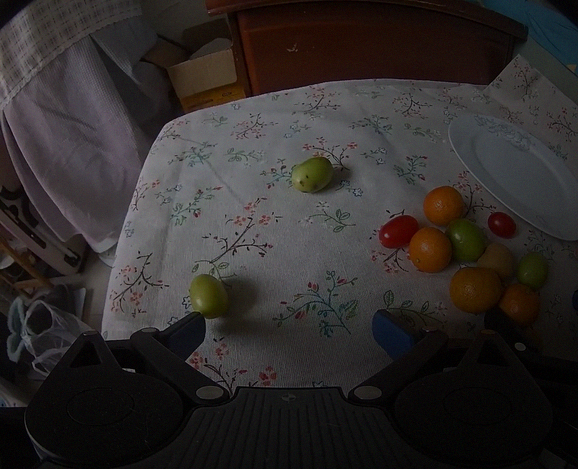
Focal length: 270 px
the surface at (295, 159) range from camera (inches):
10
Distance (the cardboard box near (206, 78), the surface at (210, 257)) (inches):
15
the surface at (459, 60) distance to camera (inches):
11
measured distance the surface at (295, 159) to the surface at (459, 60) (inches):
13
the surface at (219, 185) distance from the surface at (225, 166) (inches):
1
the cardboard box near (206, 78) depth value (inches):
16
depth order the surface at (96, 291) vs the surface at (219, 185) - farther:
surface at (96, 291)
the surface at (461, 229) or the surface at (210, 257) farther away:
surface at (210, 257)
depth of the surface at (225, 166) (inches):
10
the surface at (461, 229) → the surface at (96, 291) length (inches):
30
